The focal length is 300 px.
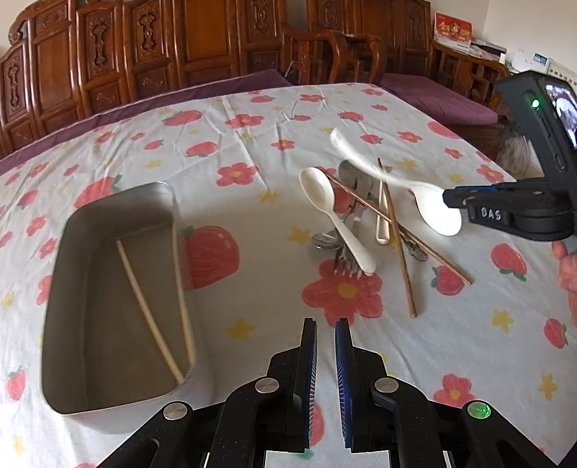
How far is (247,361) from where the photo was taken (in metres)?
0.199

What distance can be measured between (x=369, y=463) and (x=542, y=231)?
17.8 centimetres

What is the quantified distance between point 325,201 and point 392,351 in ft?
0.596

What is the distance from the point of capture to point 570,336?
18.4 centimetres

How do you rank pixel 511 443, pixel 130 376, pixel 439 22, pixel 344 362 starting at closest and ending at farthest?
pixel 511 443 < pixel 344 362 < pixel 130 376 < pixel 439 22

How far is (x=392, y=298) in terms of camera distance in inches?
9.26

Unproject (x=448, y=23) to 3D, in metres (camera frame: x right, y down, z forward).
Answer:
(0.844, -1.227, 1.188)

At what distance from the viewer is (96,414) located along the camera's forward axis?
0.397 feet

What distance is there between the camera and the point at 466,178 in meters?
0.377

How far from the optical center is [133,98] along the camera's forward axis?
1.047 metres

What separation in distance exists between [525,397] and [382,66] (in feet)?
2.841

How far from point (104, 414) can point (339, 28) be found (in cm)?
150.0

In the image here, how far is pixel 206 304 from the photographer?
23.5 centimetres

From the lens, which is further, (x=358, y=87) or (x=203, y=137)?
(x=358, y=87)

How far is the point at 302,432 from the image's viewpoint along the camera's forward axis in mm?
64

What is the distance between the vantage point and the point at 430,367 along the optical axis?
188mm

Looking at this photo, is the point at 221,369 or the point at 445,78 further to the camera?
the point at 445,78

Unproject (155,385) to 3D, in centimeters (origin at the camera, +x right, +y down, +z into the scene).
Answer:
(-10.1, 10.8, 18.3)

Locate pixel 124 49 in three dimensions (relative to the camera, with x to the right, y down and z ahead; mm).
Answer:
(-708, -766, 922)

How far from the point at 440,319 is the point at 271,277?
0.149 meters

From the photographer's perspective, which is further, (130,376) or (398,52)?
(398,52)

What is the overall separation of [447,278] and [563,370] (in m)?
0.156

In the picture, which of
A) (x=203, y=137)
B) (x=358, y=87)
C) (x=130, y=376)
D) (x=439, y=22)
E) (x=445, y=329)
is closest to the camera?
(x=130, y=376)
